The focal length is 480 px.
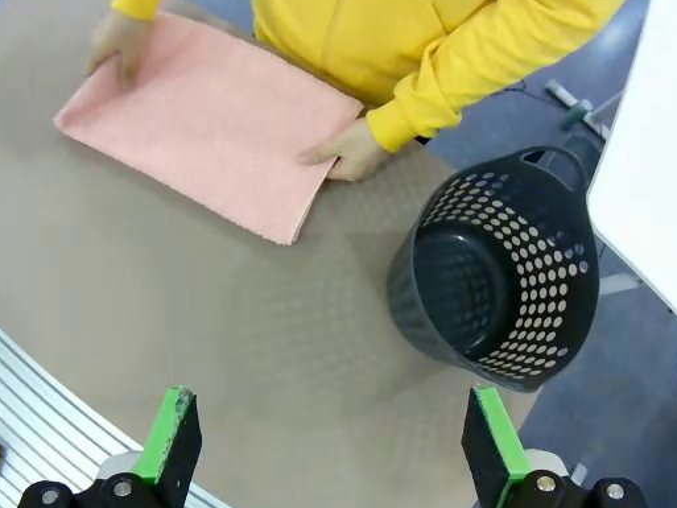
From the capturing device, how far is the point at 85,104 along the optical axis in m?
0.610

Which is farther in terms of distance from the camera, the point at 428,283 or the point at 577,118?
the point at 577,118

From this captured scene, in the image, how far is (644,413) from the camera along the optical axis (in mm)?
1651

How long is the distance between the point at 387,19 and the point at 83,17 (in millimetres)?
534

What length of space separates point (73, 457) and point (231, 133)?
593 mm

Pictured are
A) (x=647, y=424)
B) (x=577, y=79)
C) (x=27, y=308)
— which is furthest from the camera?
(x=577, y=79)

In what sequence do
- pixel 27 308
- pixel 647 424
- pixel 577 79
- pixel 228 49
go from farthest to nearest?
pixel 577 79 → pixel 647 424 → pixel 228 49 → pixel 27 308

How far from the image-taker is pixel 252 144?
0.652 metres

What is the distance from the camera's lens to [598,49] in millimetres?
2008

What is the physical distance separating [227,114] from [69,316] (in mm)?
365

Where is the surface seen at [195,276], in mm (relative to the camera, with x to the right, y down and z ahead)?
(-194, 30, 631)

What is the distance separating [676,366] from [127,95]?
2.241 m

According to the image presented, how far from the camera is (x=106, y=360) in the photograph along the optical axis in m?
0.587

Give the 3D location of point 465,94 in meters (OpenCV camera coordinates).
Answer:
(0.153, -0.192, 0.542)

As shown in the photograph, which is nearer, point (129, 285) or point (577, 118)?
point (129, 285)

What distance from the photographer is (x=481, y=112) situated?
5.973ft

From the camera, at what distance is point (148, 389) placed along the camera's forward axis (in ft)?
1.934

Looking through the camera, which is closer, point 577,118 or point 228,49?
point 228,49

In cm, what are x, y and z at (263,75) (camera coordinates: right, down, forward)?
(-10.9, -26.5, 67.0)

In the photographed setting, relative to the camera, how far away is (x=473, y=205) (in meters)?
0.602

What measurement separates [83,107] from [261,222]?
321 mm

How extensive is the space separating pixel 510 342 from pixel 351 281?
237mm

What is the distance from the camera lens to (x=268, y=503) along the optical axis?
58.4cm
